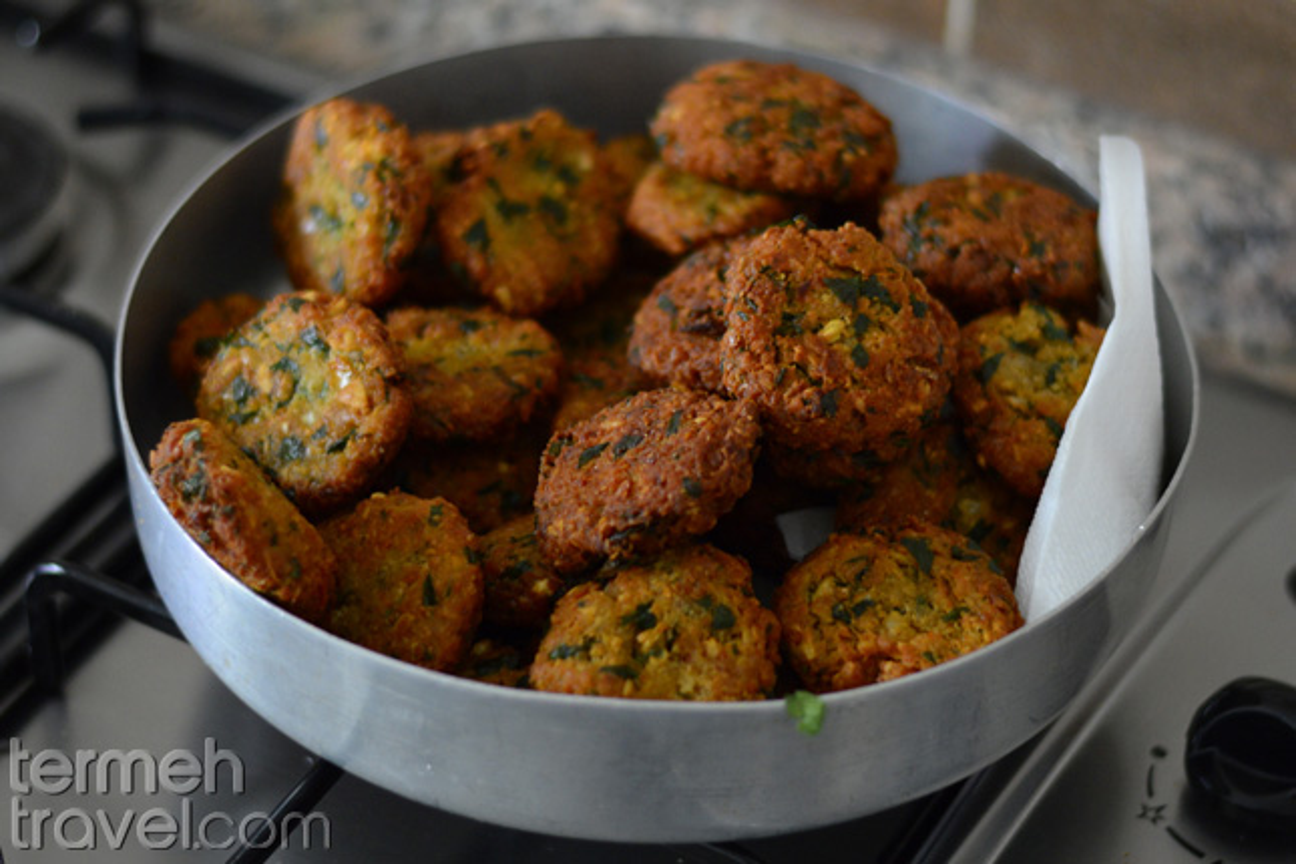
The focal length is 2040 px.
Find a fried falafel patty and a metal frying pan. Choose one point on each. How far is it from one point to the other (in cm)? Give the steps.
Fried falafel patty: at (664, 633), depth: about 50.0 cm
Metal frying pan: at (599, 736), depth: about 45.9 cm
Gap in the image plane: about 2.4 cm
Depth gap = 50.0 - 45.9 = 4.1 cm
Straight-line distance = sqrt(gap in the image plane^2 + depth gap^2) = sqrt(2.4^2 + 4.1^2) = 4.8 cm
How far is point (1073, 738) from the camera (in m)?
0.577
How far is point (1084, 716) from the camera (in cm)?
58.3
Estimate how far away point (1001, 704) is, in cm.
49.0
